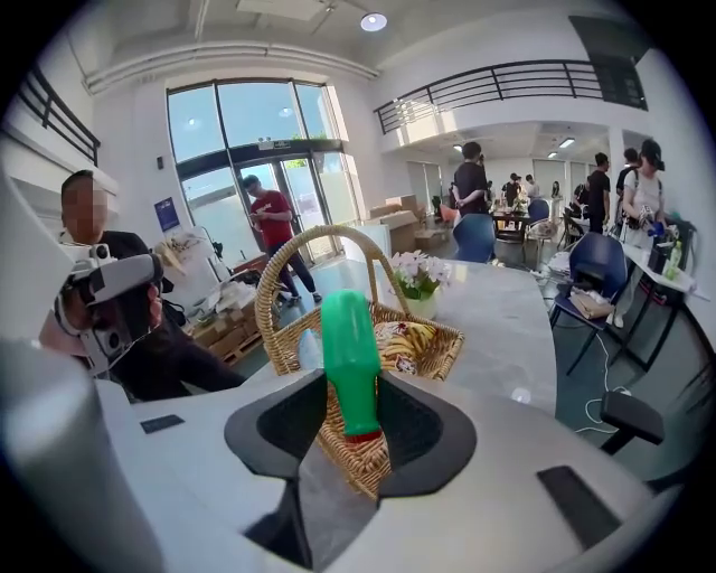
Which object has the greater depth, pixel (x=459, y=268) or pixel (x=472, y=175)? pixel (x=472, y=175)
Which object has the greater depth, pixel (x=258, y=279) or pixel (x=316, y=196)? pixel (x=316, y=196)
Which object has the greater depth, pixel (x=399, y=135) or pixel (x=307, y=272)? pixel (x=399, y=135)
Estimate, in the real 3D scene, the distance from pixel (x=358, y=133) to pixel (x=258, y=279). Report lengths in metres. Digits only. 3.98
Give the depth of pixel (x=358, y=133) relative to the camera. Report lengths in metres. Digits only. 3.21
